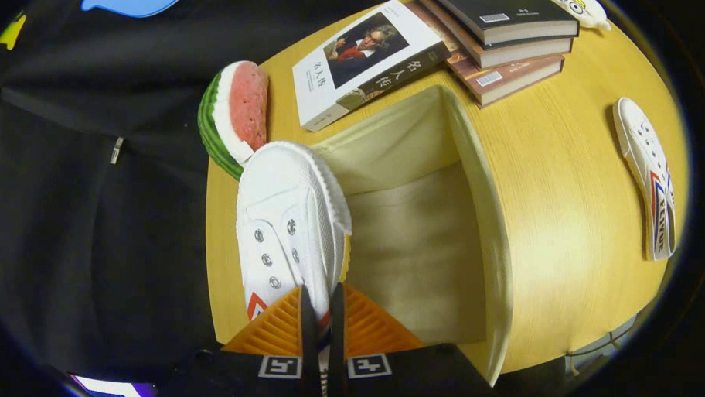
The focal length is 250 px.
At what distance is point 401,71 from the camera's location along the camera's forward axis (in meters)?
0.308

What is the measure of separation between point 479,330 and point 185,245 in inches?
38.77

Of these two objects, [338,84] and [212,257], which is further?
[212,257]

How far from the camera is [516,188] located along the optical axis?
0.264 metres

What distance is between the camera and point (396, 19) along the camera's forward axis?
0.985ft

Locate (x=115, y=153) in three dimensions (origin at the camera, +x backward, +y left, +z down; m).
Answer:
(-0.627, 0.885, -0.185)

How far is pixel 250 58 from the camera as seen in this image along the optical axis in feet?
1.979

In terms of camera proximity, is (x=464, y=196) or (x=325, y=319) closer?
(x=325, y=319)

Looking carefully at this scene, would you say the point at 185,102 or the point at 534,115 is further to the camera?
the point at 185,102

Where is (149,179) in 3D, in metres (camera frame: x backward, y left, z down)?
(-0.746, 0.776, -0.073)

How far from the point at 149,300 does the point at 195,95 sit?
33.87 inches

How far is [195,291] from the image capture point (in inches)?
31.03

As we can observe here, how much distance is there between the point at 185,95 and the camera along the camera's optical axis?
0.658 m

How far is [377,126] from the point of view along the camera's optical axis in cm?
18.1

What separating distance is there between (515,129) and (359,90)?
0.229 m

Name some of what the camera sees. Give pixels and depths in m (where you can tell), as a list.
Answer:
- single white book [363, 62]: 0.331 m
- white canvas shoe [289, 228]: 0.141 m
- toy watermelon slice [236, 116]: 0.406 m
- storage box [427, 239]: 0.301 m
- yellow wooden worktop [565, 208]

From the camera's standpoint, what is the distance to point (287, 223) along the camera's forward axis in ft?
0.466

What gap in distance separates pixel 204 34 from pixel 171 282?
96.2cm
